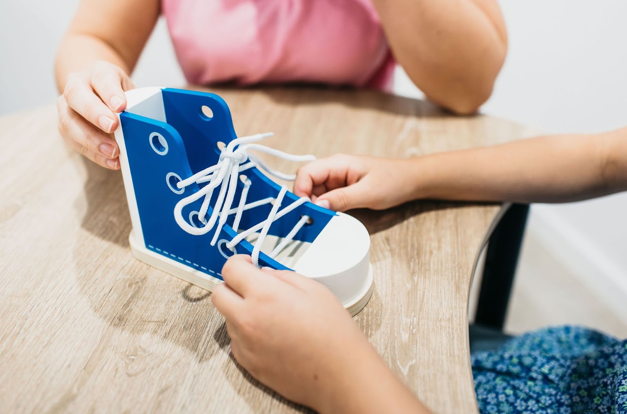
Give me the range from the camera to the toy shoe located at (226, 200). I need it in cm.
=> 42.7cm
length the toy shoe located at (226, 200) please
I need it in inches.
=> 8.3in
